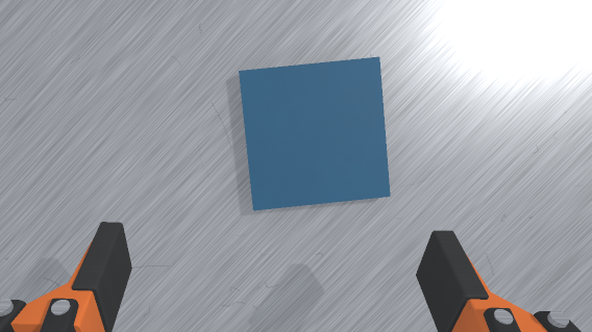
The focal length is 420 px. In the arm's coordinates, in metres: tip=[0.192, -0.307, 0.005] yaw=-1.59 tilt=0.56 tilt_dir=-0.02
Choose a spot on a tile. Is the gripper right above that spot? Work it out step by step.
Tile: at (315, 133)
Spot straight below the gripper: (270, 225)
Offset right in the image: about 0.018 m
Offset up in the image: about 0.042 m
Image right, in the arm's axes = (cos(yaw), sin(yaw)) = (cos(-1.59), sin(-1.59)) = (-0.019, -1.000)
Image up, in the arm's axes = (-sin(yaw), cos(yaw)) = (1.000, -0.019)
Move = offset right * image right + offset up * image up = 0.018 * (-0.019, -1.000) + 0.042 * (1.000, -0.019) = (0.042, -0.019) m
Target = tip + move = (0.192, -0.307) + (0.042, -0.019) = (0.234, -0.326) m
Distance to move = sqrt(0.042^2 + (-0.019)^2) = 0.046 m
Lined up (within 0.02 m)? 0.046 >= 0.02, so no
